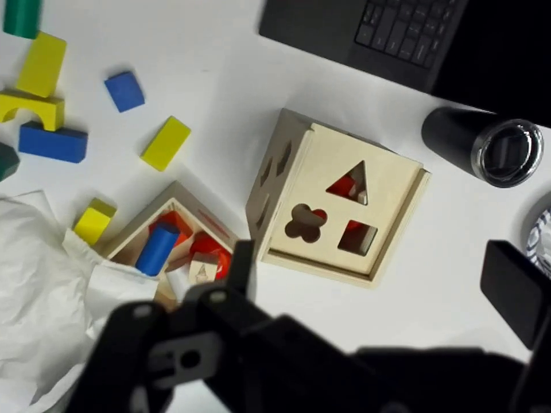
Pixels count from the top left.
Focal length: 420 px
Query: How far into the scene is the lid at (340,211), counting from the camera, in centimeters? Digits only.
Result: 42
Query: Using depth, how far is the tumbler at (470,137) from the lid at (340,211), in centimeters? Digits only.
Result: 17
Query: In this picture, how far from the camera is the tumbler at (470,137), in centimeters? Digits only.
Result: 45
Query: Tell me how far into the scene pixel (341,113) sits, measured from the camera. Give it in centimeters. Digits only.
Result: 52
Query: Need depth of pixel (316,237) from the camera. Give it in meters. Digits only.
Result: 0.43
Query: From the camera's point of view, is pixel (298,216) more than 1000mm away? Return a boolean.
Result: false
